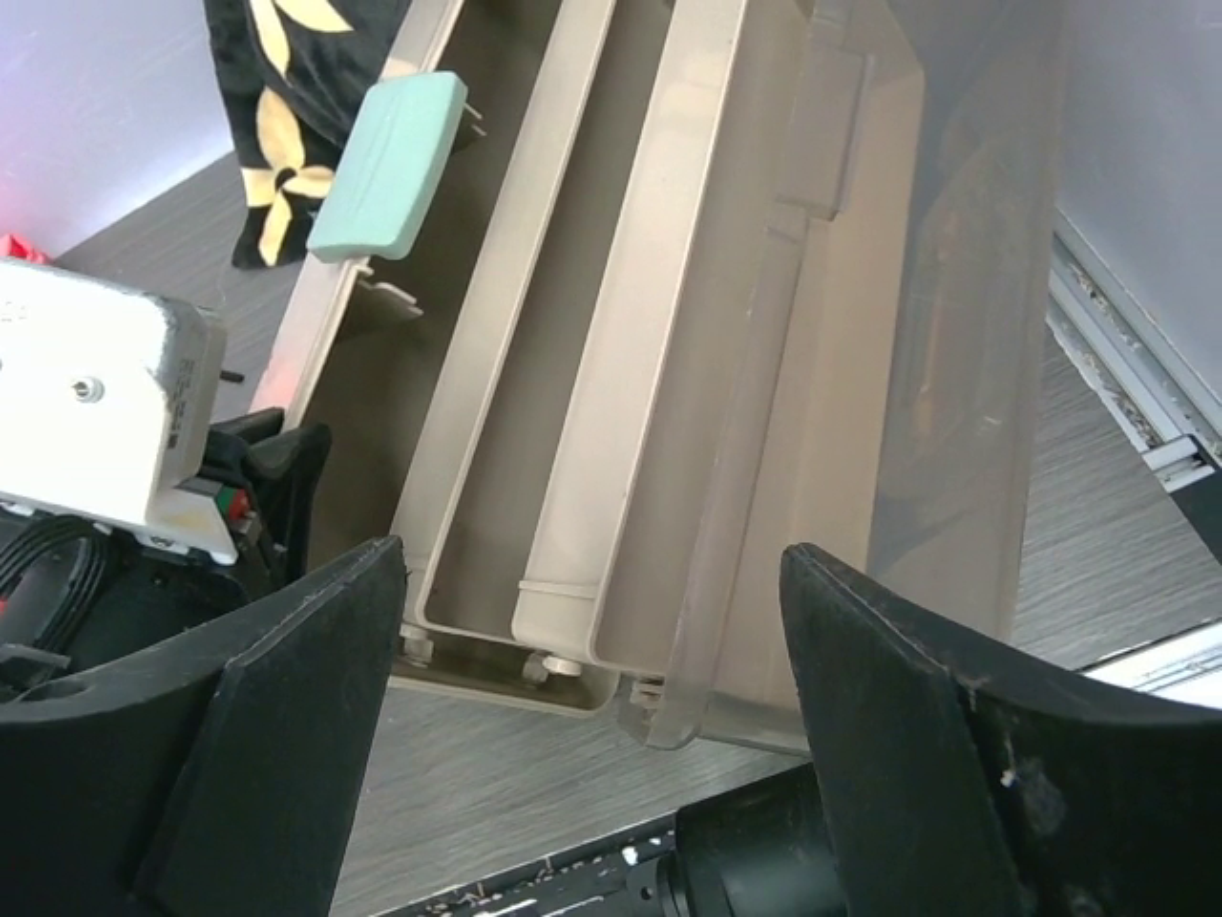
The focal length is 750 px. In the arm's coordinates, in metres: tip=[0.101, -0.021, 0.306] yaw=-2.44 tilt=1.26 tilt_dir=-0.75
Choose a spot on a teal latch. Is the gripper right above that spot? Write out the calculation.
Teal latch: pixel (405, 128)
Spot straight below the gripper: (776, 684)
Offset right in the image: about -0.110 m
Offset up in the image: about 0.212 m
Image right, in the arm's axes = (cos(yaw), sin(yaw)) = (cos(-2.44), sin(-2.44)) = (-0.764, -0.645)
Image up, in the arm's axes = (-sin(yaw), cos(yaw)) = (0.645, -0.764)
Move = offset right * image right + offset up * image up = -0.110 * (-0.764, -0.645) + 0.212 * (0.645, -0.764) = (0.221, -0.091) m
New position = tip + move = (0.101, -0.021) + (0.221, -0.091) = (0.322, -0.112) m
Distance to move = sqrt(0.221^2 + (-0.091)^2) = 0.239 m
Lined up (within 0.02 m)? 0.239 >= 0.02, so no
